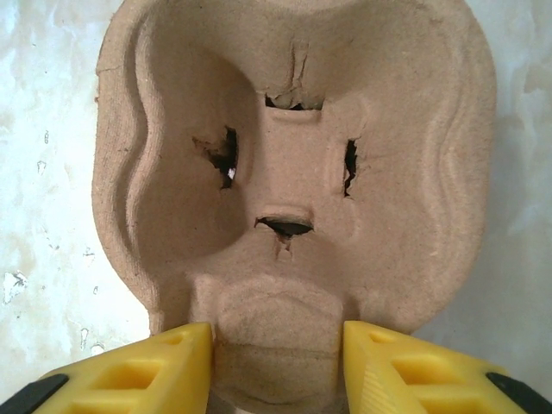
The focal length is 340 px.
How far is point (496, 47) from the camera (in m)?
0.17
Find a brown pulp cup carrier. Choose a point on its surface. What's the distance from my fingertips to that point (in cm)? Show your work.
Where the fingertips would meet: pixel (278, 338), depth ≈ 9.3 cm
Brown pulp cup carrier: pixel (291, 161), depth ≈ 12.9 cm
Ahead = object depth - fingertip depth = 12.9 - 9.3 = 3.6 cm
Right of the fingertips ≈ 0.5 cm
Down from the fingertips ≈ -5.4 cm
Total distance = sqrt(ahead^2 + right^2 + down^2) = sqrt(3.6^2 + 0.5^2 + (-5.4)^2) = 6.5 cm
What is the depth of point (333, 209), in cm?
12.5
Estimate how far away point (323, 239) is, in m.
0.12
